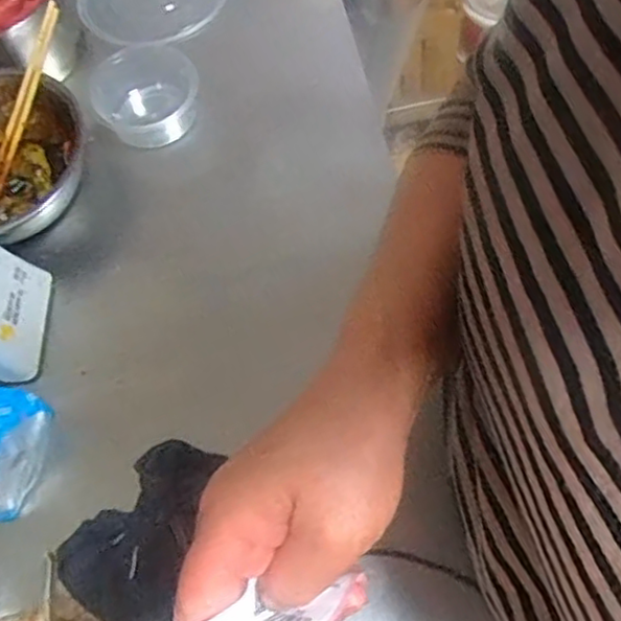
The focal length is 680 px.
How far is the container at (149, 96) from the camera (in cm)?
67.7
